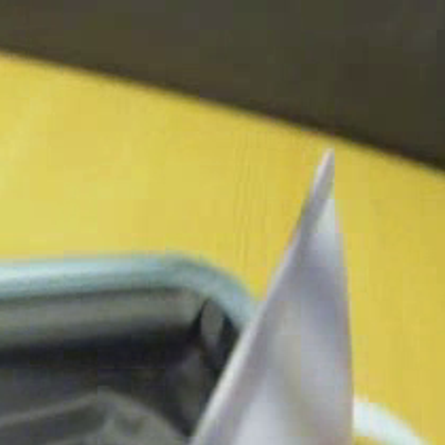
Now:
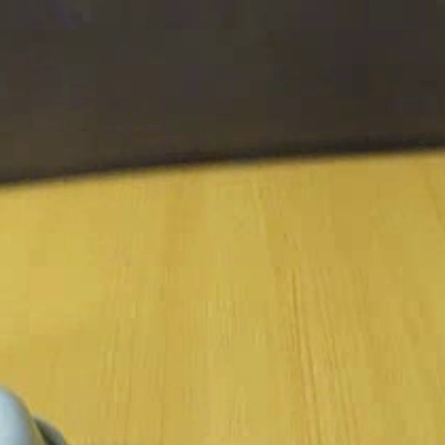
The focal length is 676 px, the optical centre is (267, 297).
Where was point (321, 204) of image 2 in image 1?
[407, 198]
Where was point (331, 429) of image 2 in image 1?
[410, 369]
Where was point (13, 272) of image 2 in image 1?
[138, 163]
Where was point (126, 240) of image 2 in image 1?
[245, 171]
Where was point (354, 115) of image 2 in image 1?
out of view
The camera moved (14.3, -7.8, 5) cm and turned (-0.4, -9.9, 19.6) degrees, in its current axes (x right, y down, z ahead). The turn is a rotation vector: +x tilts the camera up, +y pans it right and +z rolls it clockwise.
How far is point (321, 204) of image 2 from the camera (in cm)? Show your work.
Same point in image 1: (407, 198)
Lens distortion: too large to triangulate
Depth by eye ≈ 52.4 cm
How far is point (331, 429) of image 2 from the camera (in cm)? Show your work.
Same point in image 1: (410, 369)
Lens distortion: too large to triangulate
Depth by eye ≈ 36.2 cm
